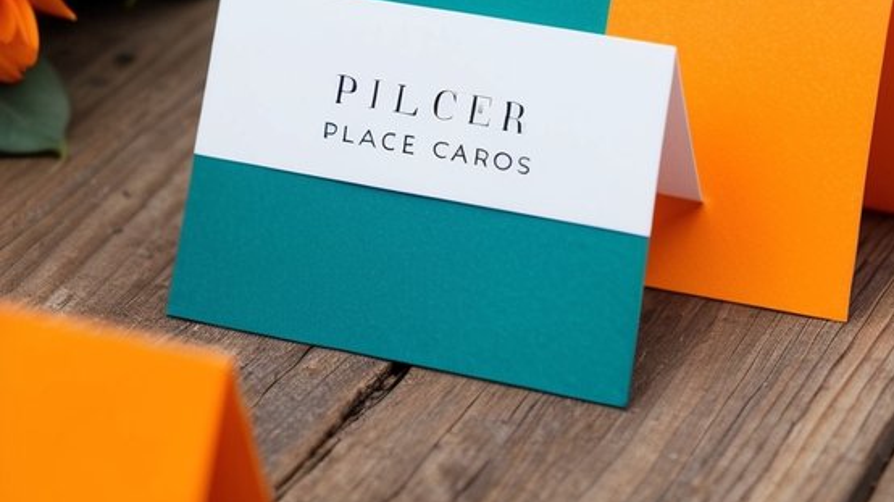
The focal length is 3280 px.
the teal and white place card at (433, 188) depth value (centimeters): 67
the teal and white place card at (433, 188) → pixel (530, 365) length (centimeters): 4
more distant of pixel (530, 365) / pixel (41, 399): pixel (530, 365)
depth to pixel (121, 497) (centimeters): 56
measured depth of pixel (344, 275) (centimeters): 68
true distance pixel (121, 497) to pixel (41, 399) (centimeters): 2
